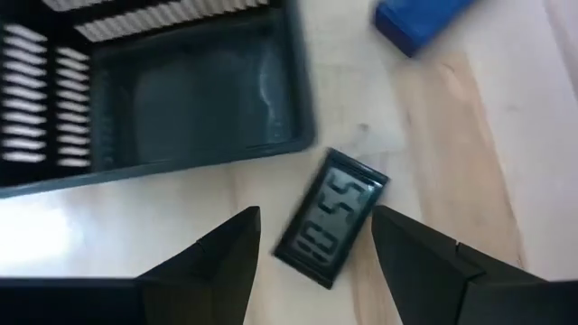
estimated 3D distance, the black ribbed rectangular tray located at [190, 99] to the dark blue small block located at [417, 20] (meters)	0.133
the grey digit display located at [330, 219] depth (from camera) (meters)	0.146
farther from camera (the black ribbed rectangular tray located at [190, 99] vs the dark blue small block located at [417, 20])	black ribbed rectangular tray
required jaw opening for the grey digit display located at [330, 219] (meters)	0.032
